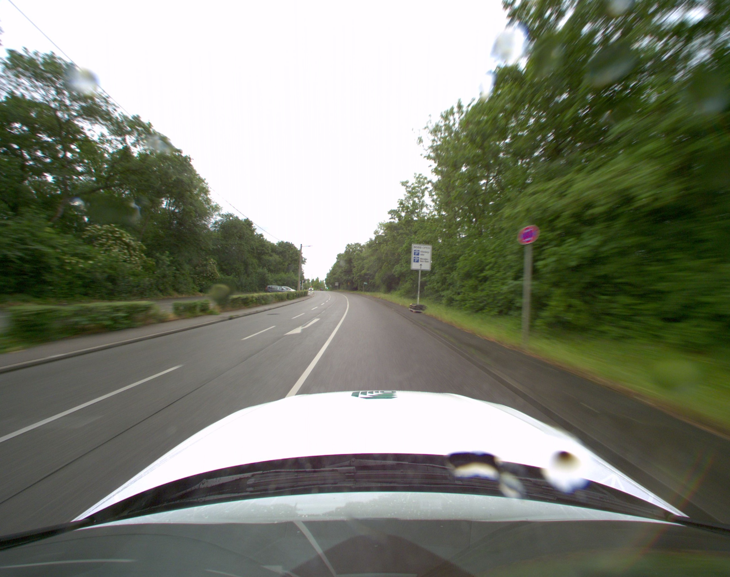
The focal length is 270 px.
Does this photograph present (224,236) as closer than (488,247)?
No

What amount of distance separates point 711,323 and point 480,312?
855 centimetres

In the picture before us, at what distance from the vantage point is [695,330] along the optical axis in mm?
5302

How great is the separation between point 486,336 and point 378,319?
21.3 ft

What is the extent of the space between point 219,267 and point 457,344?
5205 centimetres

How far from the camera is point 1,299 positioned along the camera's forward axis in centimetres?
1596

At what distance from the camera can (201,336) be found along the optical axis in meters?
9.01

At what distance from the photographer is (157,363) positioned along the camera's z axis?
575cm

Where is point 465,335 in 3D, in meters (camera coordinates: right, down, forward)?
(2.89, 1.44, 8.24)

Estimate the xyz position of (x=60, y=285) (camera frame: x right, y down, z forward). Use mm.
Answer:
(-21502, -79, 19003)

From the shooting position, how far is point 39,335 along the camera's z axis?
708 centimetres

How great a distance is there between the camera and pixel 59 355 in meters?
6.16

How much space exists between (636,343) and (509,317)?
17.4 feet

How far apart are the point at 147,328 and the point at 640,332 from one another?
14.8 metres

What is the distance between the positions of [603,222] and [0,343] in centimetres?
1647

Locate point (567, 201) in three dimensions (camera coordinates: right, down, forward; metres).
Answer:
(4.41, -1.89, 6.09)

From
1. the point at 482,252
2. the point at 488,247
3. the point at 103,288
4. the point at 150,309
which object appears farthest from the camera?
the point at 103,288

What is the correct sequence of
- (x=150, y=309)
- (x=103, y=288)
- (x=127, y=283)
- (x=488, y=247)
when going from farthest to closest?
1. (x=127, y=283)
2. (x=103, y=288)
3. (x=488, y=247)
4. (x=150, y=309)

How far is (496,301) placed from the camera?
12816 millimetres

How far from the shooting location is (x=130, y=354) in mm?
6585

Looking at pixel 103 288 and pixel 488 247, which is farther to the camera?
pixel 103 288

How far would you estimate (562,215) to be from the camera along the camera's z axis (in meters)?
8.76

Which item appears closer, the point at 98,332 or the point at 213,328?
the point at 98,332
